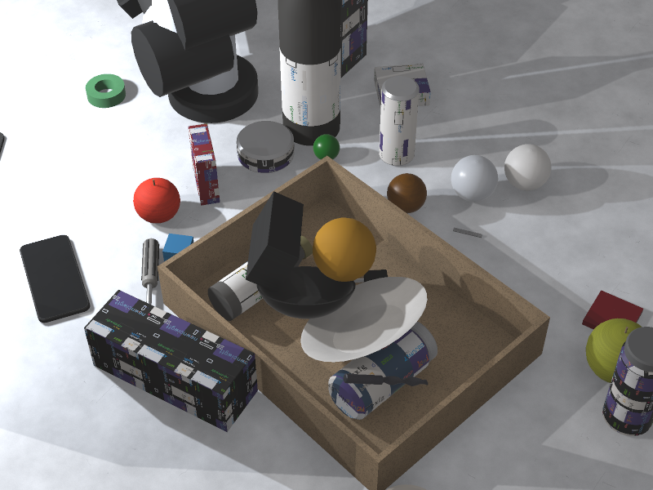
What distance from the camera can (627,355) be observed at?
1293 millimetres

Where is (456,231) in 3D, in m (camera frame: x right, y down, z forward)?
(0.183, -0.019, 1.605)

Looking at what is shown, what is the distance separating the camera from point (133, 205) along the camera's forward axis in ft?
5.40

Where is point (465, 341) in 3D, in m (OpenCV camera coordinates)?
(0.179, 0.125, 1.474)

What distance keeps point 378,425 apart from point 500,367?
164 millimetres

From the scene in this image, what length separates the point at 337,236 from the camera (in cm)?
142.5

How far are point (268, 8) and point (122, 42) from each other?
258 millimetres

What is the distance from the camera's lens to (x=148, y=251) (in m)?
1.55

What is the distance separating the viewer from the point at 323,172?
1608mm

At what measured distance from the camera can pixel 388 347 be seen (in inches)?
54.69

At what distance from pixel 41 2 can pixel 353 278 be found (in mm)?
876

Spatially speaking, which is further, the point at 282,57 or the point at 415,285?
the point at 282,57

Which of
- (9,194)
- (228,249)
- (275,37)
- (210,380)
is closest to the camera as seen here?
(210,380)

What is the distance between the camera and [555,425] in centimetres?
139.1

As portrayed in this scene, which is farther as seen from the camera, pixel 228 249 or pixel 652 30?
pixel 652 30

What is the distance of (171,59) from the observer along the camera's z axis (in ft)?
5.41

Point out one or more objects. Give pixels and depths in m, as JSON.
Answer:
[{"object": "plate", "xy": [366, 320], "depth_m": 1.445}, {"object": "box", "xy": [172, 359], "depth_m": 1.361}]

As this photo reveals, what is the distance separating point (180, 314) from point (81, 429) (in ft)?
0.66
